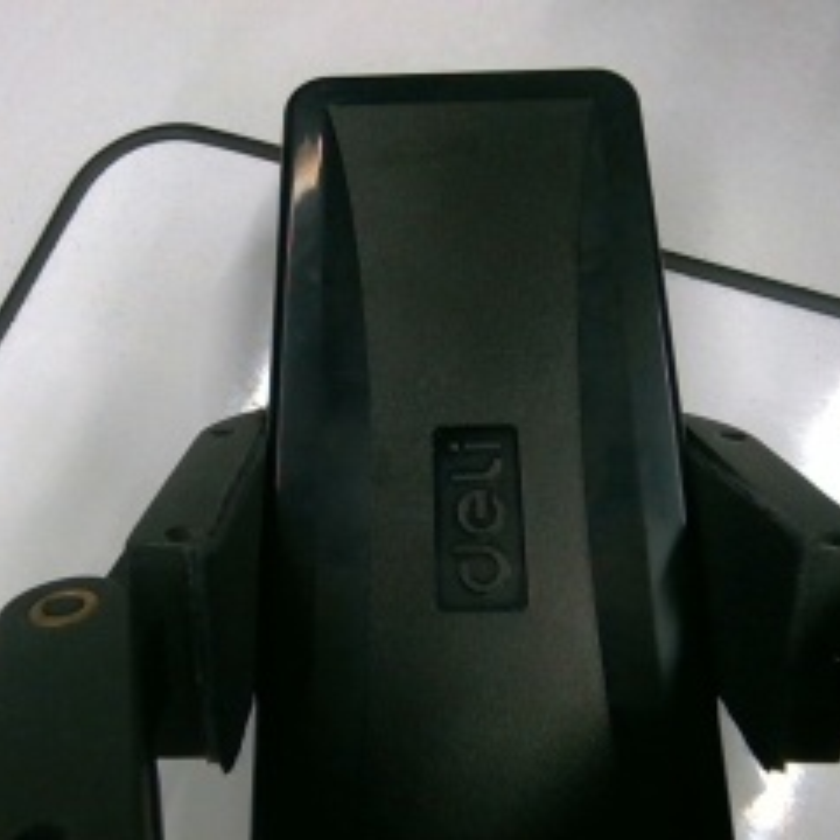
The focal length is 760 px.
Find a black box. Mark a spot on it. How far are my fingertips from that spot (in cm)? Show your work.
Where the fingertips would meet: pixel (467, 470), depth ≈ 11.4 cm
Black box: pixel (474, 435), depth ≈ 8.3 cm
Forward = object depth - fingertip depth = 8.3 - 11.4 = -3.1 cm
Right of the fingertips ≈ -0.2 cm
Down from the fingertips ≈ -0.6 cm
Straight-line distance = sqrt(forward^2 + right^2 + down^2) = sqrt((-3.1)^2 + (-0.2)^2 + (-0.6)^2) = 3.2 cm
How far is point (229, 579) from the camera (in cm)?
7.1
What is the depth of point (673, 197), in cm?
13.7
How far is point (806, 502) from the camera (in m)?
0.071
